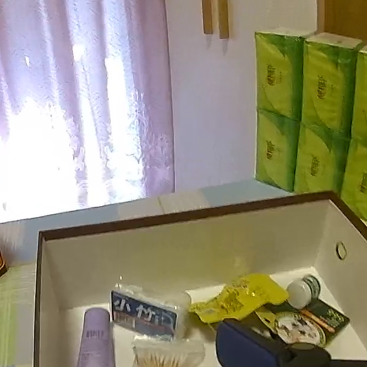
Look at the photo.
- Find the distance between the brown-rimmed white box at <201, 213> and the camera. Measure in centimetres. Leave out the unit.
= 44
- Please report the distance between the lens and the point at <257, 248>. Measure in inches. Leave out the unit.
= 19
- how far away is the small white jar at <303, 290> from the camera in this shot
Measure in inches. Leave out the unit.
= 17
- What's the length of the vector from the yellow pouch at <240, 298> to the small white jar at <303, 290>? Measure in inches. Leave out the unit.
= 3
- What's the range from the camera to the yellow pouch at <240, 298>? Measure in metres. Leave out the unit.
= 0.43
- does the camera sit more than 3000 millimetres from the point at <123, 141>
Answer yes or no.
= No
